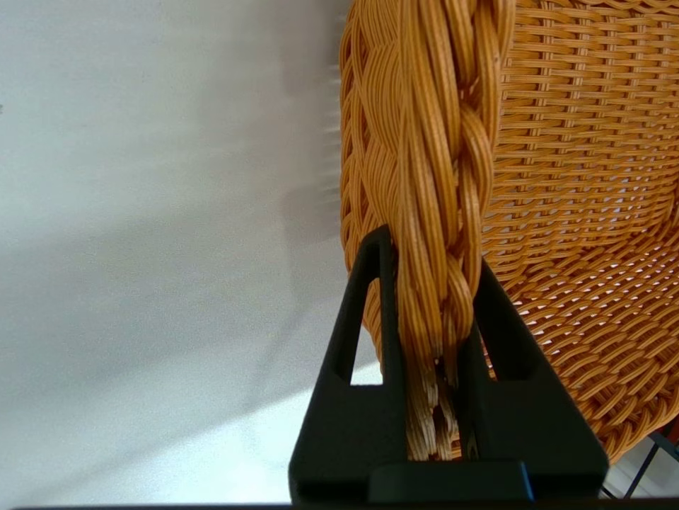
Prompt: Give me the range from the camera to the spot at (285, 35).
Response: 14.8cm.

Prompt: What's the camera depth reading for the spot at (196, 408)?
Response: 20.1cm.

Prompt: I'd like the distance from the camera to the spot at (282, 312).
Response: 20.1cm.

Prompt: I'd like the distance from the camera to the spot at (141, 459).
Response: 19.8cm.

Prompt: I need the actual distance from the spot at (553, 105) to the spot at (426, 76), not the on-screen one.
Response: 13.9cm.

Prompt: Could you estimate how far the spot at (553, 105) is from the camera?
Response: 18.8cm.

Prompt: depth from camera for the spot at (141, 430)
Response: 19.2cm.

